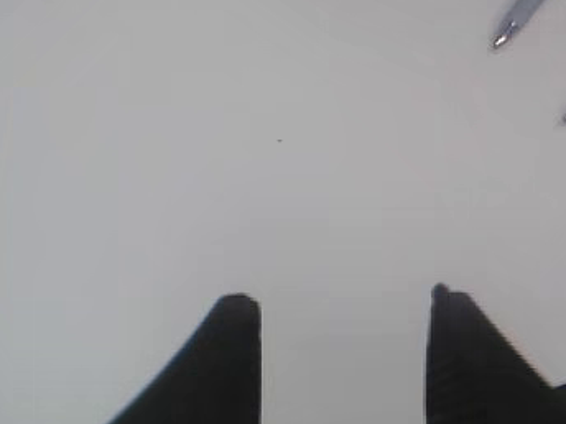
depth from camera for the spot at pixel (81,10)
About 41.5 centimetres.
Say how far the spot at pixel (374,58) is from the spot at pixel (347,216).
About 8.7 centimetres.
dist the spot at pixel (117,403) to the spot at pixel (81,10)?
About 19.5 centimetres.
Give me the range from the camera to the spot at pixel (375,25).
About 41.7 centimetres.
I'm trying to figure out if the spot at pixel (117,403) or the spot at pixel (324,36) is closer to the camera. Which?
The spot at pixel (117,403).
